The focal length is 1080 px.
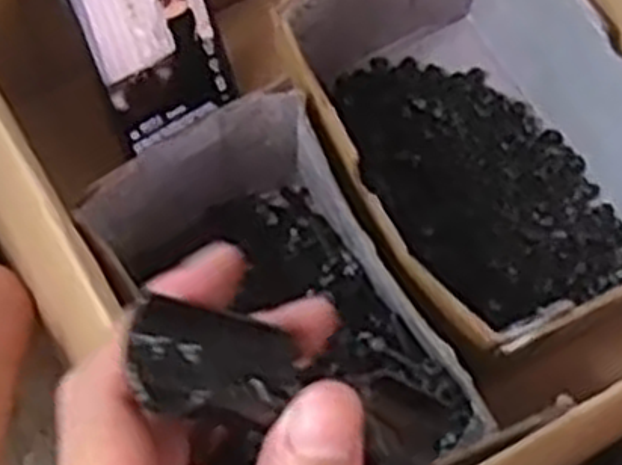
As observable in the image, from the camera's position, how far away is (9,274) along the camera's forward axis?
52.0 cm

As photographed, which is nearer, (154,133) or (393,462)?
(393,462)

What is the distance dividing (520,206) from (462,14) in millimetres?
123

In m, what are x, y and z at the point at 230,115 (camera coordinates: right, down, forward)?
(-0.039, -0.056, 0.518)

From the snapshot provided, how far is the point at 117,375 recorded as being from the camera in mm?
232

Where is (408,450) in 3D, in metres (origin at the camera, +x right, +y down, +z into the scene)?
(0.027, 0.061, 0.302)

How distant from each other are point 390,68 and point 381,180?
0.267 ft

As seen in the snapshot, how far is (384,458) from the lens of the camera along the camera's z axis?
29.4cm

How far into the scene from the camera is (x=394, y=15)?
609 mm

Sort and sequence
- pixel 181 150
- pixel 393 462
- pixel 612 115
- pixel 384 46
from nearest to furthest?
pixel 393 462, pixel 181 150, pixel 612 115, pixel 384 46

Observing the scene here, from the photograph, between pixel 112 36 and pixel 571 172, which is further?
pixel 571 172

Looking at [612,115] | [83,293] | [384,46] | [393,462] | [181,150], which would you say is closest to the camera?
[393,462]

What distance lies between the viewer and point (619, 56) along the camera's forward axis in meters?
0.541

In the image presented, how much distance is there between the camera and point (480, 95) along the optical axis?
0.619 meters

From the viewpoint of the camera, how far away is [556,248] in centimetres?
58.8

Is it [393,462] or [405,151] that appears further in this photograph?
[405,151]

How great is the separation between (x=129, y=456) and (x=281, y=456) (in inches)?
1.26

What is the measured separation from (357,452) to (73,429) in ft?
0.199

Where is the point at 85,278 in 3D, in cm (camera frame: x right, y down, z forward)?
(-9.3, 1.9, 44.1)

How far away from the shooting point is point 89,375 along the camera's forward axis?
0.764 ft

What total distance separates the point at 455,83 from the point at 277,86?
0.140 m

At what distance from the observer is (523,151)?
60.8 cm

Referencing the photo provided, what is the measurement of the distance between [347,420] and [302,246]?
0.347m
